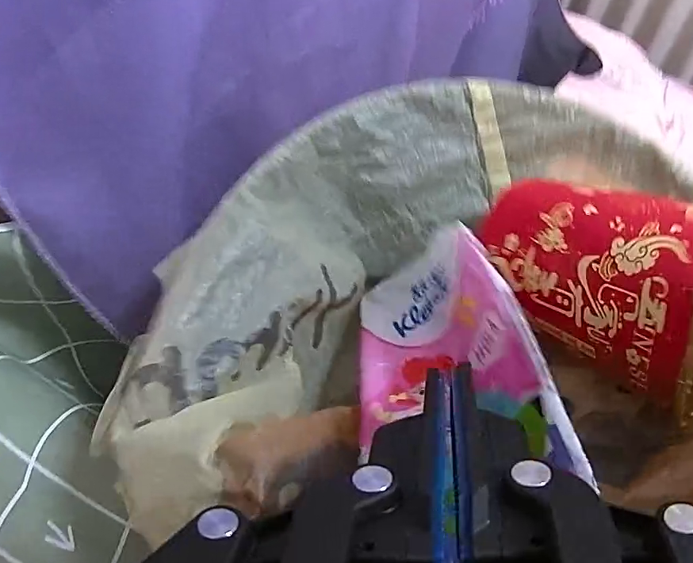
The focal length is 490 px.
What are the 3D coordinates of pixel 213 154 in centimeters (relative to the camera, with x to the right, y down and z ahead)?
(-5.5, -5.0, 19.0)

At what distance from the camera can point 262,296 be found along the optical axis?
142 millimetres

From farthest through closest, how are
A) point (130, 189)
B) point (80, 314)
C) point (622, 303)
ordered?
1. point (80, 314)
2. point (130, 189)
3. point (622, 303)

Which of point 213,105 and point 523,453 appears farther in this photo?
point 213,105

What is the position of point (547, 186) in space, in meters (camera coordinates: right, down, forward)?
(0.069, -0.033, 0.159)

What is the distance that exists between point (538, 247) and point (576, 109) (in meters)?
0.066

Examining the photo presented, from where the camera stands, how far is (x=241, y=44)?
0.576 ft

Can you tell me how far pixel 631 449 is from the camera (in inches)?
5.33

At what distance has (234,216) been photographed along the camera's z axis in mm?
139

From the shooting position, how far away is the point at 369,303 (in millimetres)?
169

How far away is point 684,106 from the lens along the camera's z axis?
3.558 ft

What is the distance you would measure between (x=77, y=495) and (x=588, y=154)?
0.254 meters

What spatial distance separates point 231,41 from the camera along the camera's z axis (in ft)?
0.563

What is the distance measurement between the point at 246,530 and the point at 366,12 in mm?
236

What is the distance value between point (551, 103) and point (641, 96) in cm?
104.0

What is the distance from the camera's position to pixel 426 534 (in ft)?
0.229

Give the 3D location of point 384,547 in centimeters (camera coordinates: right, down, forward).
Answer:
(0.4, 4.2, 6.9)

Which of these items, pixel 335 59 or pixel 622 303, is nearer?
pixel 622 303

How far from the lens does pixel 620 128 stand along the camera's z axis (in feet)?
0.550

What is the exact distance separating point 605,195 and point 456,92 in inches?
2.63

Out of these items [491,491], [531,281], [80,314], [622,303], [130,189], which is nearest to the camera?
[491,491]

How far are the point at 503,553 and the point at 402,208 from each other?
0.129 meters

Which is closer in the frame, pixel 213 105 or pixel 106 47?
pixel 106 47
